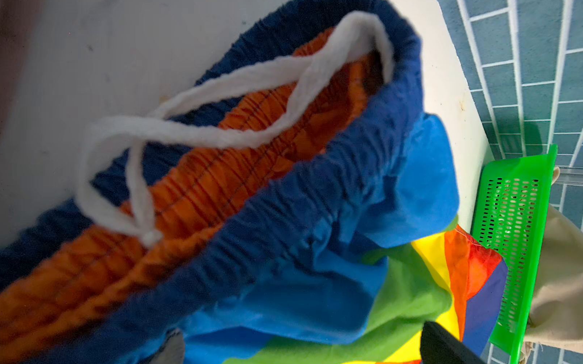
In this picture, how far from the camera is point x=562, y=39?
0.263 meters
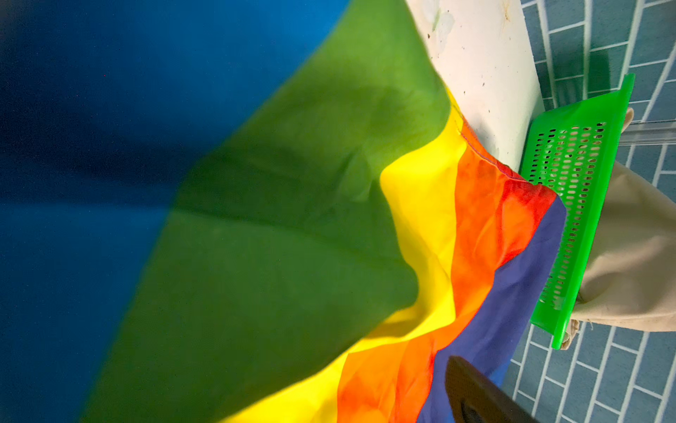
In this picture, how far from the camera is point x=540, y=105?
0.428 meters
